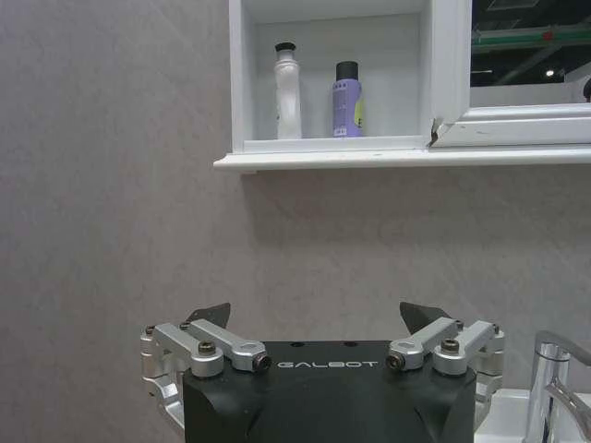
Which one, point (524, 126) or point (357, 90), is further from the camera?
point (357, 90)

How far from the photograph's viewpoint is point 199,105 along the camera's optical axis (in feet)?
2.10

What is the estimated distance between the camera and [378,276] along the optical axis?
620 millimetres

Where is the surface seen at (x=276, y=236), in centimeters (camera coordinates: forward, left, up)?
(63.8, 3.6, -1.8)

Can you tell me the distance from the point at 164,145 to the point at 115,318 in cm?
34.9

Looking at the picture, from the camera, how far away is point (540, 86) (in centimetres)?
49.2

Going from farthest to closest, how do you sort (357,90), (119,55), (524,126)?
(119,55)
(357,90)
(524,126)

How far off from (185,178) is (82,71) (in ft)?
0.92

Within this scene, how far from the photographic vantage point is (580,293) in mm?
577

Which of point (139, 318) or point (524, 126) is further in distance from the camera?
point (139, 318)

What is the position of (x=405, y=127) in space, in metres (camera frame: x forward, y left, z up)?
(0.591, -0.179, 0.161)

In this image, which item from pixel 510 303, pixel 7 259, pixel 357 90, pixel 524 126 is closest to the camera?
pixel 524 126

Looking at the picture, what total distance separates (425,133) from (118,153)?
0.54 meters

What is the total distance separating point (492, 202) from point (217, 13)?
1.846 ft

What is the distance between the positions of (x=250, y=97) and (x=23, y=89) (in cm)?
46.9

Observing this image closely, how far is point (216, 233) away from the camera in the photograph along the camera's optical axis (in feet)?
2.15

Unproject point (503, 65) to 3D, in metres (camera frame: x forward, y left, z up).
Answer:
(0.491, -0.284, 0.220)

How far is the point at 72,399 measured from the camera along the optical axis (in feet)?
2.40

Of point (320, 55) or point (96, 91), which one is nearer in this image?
point (320, 55)

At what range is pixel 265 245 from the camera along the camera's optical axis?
64.3cm

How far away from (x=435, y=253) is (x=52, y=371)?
78.3cm

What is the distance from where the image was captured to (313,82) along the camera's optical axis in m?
0.60

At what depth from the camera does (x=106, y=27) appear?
25.63 inches
